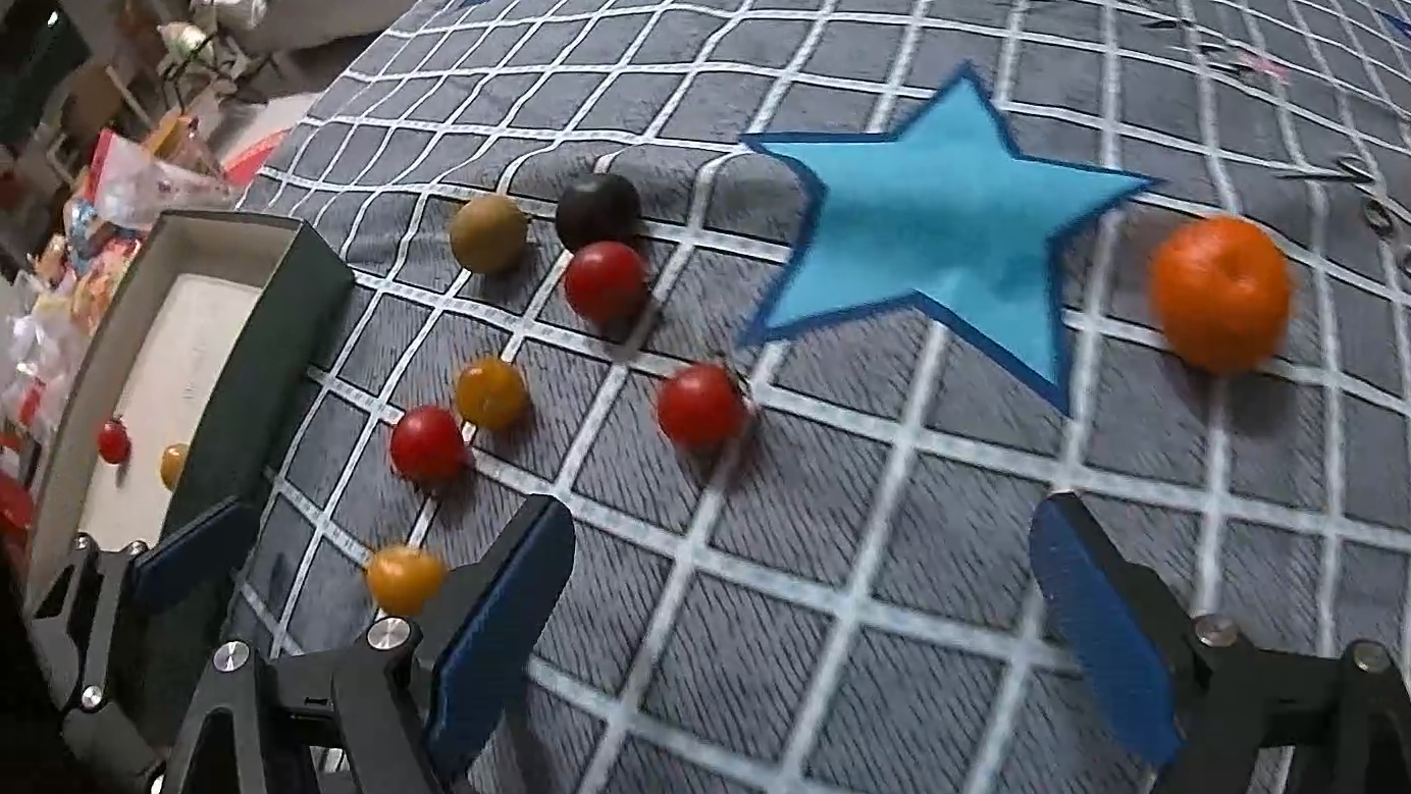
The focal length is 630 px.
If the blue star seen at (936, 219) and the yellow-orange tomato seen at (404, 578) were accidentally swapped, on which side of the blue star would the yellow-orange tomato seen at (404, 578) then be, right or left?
right
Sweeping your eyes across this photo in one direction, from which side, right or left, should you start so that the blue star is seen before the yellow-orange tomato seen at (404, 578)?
right
